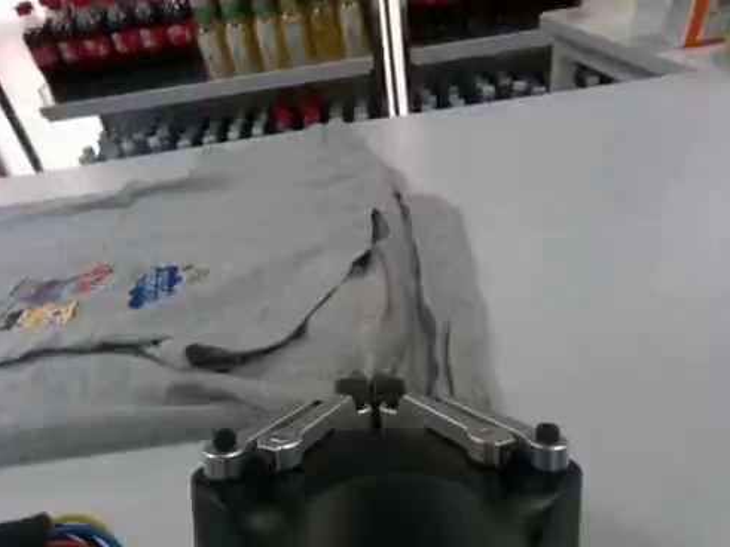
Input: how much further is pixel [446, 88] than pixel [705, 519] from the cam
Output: By about 126.1 cm.
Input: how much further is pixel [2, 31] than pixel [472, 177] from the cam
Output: By about 133.7 cm.
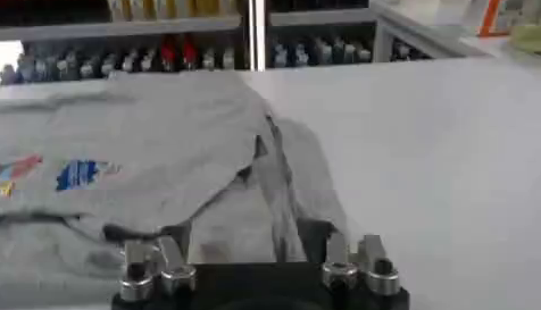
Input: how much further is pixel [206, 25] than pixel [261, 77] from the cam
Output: By about 68.6 cm.
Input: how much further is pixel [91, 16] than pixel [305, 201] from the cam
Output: By about 91.1 cm.
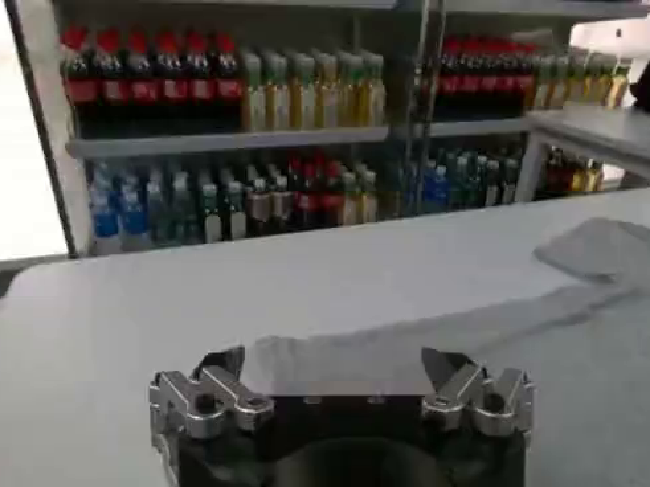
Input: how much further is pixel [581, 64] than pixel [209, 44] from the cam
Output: By about 35.8 cm.
